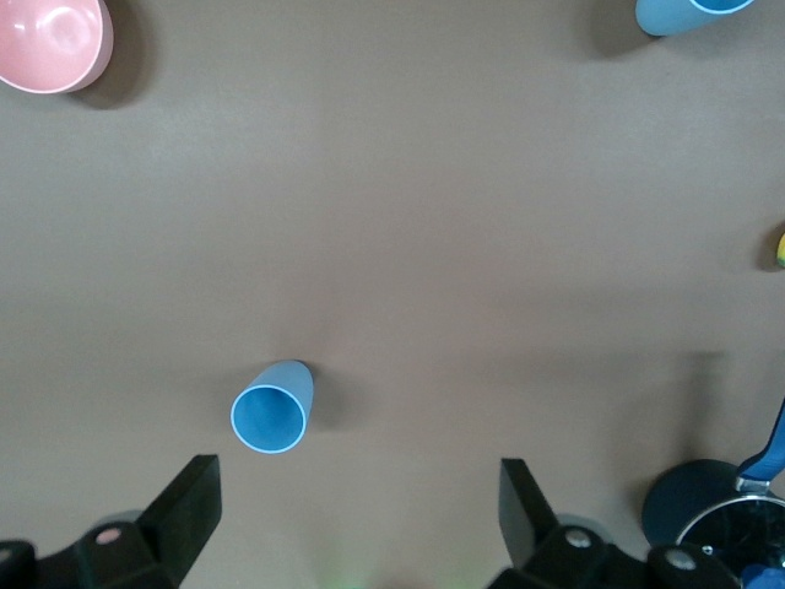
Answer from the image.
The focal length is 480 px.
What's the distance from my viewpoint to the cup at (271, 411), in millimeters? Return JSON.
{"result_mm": 556}
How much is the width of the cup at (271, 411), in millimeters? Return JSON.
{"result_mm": 106}
